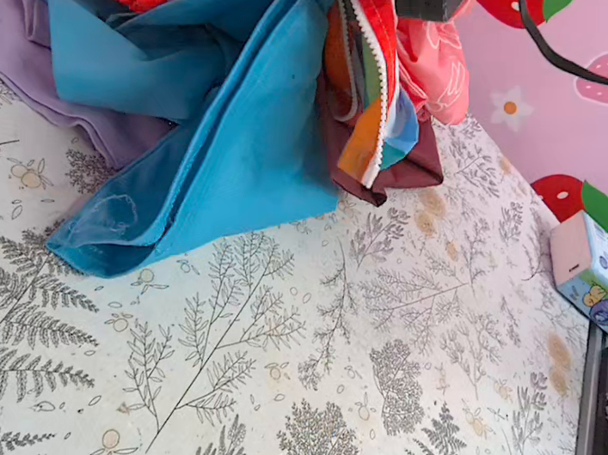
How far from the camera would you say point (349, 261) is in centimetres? ~45.8 centimetres.
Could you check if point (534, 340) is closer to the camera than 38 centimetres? No.
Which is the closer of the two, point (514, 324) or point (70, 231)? Point (70, 231).
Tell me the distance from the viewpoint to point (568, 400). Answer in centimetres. ~55.2 centimetres.
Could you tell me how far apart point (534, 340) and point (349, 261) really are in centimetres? ~23.8 centimetres.
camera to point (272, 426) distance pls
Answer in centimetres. ~34.7 centimetres.
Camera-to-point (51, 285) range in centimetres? ~31.1 centimetres.
